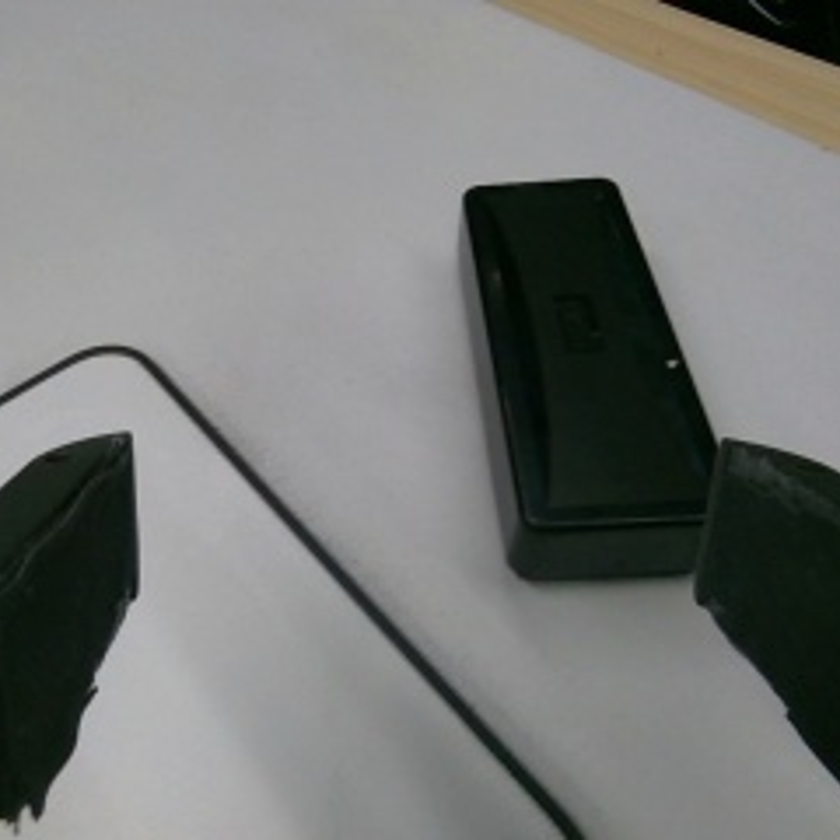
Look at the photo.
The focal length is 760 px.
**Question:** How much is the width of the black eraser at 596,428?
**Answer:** 2.1 inches

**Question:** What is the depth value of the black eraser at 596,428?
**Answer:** 7.2 inches

